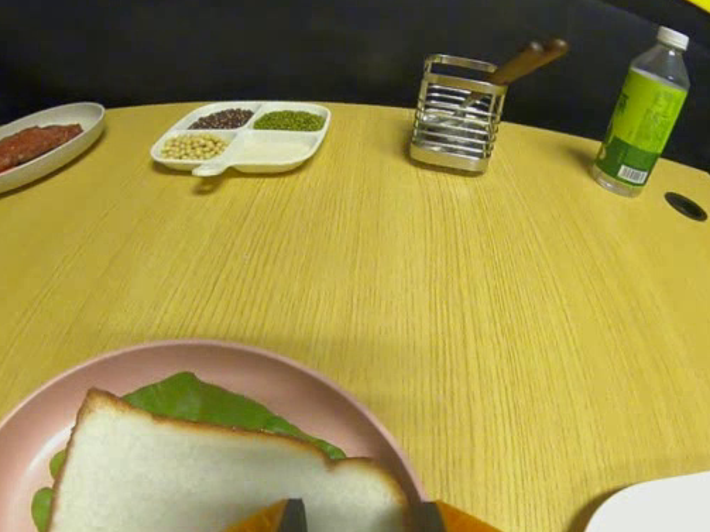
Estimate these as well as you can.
Prompt: Which sits closer to the camera, the leafy greens at pixel (202, 400) or the wooden table at pixel (527, 298), in this frame?
Response: leafy greens

Prompt: What is the range offset of the spot at pixel (387, 147) behind the spot at pixel (240, 234) in cm? Number only.
Response: 11.9

Prompt: If I'm looking through this camera, how far away is the spot at pixel (450, 192) in cm? Number only.
Response: 38.5

Prompt: how far away is the spot at pixel (243, 294) from the camera in this shot
Measure in cm. Number only.
Response: 27.8

